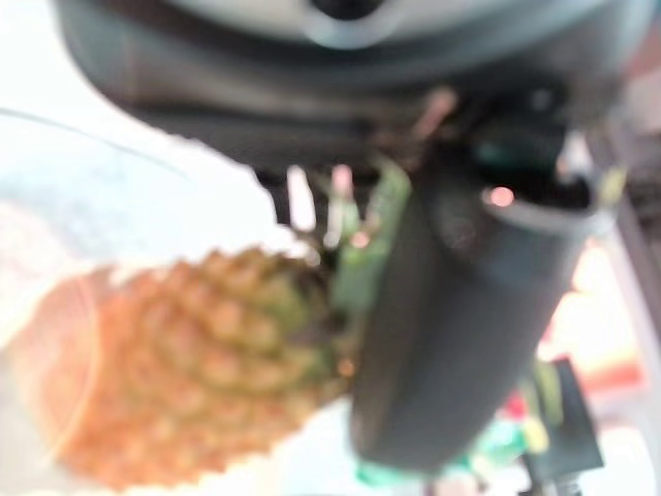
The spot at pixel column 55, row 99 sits 0.171 meters from the camera.
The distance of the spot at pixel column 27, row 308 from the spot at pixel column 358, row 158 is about 0.144 meters.
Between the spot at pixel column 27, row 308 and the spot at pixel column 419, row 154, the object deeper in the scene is the spot at pixel column 27, row 308.
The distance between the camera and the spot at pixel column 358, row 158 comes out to 0.066 meters.
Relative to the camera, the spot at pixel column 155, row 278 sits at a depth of 0.113 meters.
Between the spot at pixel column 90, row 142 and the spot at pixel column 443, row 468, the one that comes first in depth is the spot at pixel column 443, row 468.
